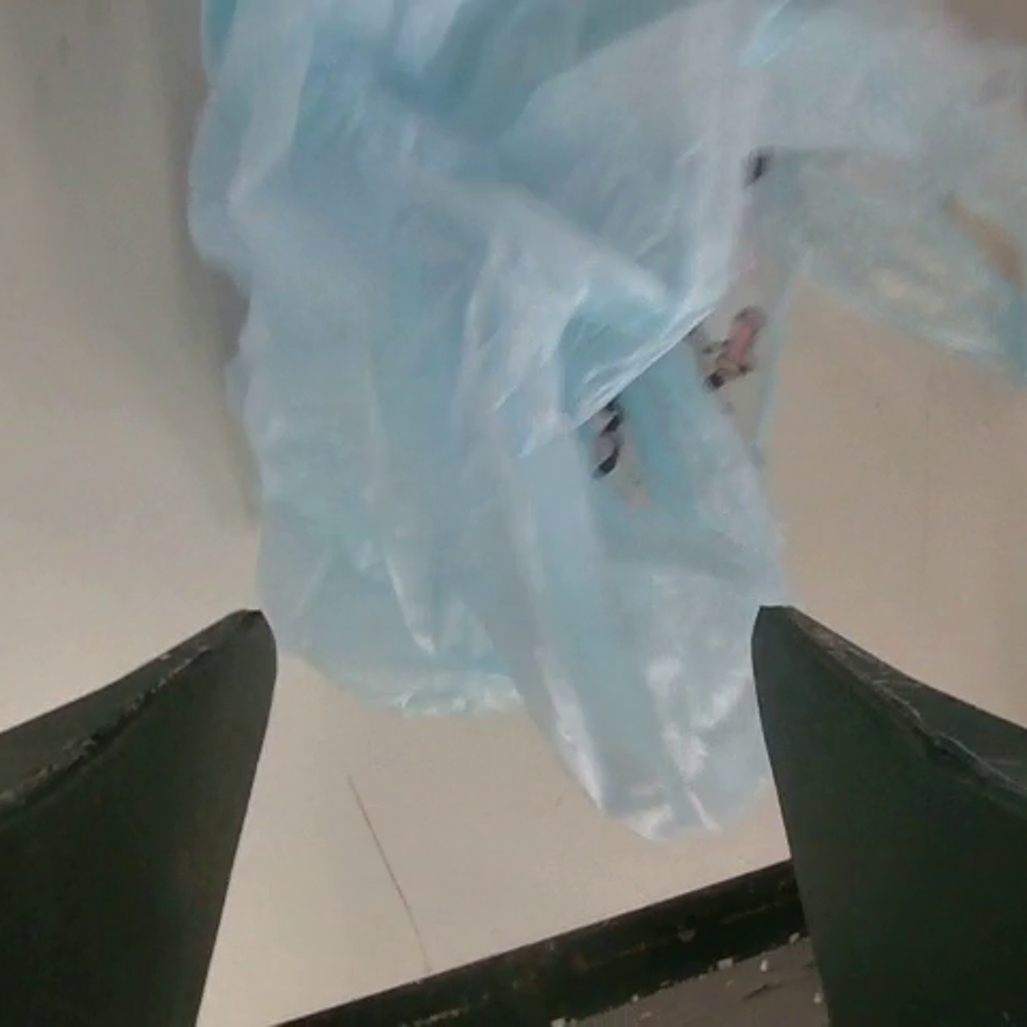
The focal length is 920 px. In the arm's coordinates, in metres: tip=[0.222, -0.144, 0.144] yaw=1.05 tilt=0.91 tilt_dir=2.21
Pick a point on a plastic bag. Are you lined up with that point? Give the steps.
Plastic bag: pixel (484, 219)
Spot straight below the gripper: (301, 555)
Offset right in the picture ≈ 0.012 m
Offset up in the picture ≈ 0.075 m
Picture right, in the arm's axes = (cos(yaw), sin(yaw)) = (cos(1.05), sin(1.05)) = (0.498, 0.867)
Picture up, in the arm's axes = (-sin(yaw), cos(yaw)) = (-0.867, 0.498)
Move = offset right × picture right + offset up × picture up = 0.012 × (0.498, 0.867) + 0.075 × (-0.867, 0.498) = (-0.059, 0.048) m
New position = tip + move = (0.222, -0.144) + (-0.059, 0.048) = (0.163, -0.096) m
Distance to move = √((-0.059)² + 0.048²) = 0.076 m
Lined up (within 0.02 m)? 0.076 ≥ 0.02, so no
